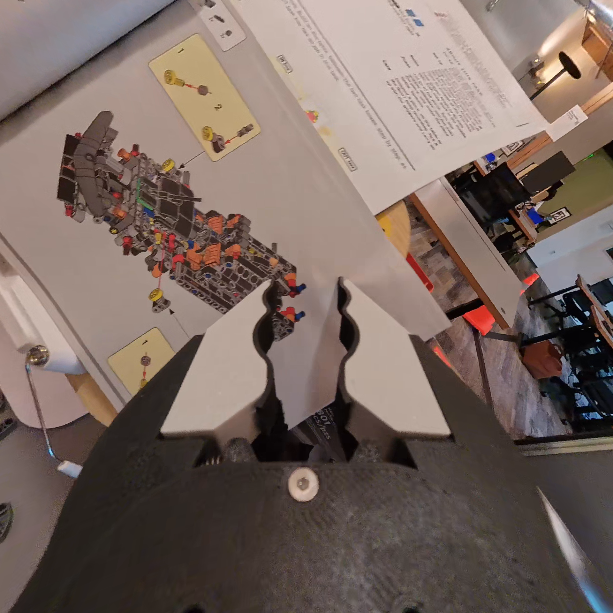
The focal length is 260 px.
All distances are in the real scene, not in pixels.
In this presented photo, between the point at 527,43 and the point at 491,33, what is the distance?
26.91 inches

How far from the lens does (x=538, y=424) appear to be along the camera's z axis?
2.69 metres

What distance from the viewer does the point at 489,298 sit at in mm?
1189

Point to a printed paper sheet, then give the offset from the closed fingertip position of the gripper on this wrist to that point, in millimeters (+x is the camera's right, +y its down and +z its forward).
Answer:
[431,83], offset (88, -143, 29)

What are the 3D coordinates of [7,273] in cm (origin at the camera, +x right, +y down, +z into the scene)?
(-17.2, -1.9, 14.8)

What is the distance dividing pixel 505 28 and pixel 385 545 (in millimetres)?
7863

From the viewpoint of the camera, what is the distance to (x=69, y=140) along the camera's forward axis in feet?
0.48

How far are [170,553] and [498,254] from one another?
2094 millimetres

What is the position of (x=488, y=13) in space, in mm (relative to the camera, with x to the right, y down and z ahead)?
(3300, -5292, 4651)

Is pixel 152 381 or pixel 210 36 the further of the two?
pixel 210 36

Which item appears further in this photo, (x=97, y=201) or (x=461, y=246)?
(x=461, y=246)

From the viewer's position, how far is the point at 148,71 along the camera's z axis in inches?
5.76

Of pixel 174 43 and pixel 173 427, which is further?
pixel 174 43

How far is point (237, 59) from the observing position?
14.7cm

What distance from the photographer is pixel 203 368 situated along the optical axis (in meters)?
0.08

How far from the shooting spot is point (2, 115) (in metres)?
0.15

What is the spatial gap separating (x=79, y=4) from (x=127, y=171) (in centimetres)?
8.1

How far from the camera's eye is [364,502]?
4.7 centimetres
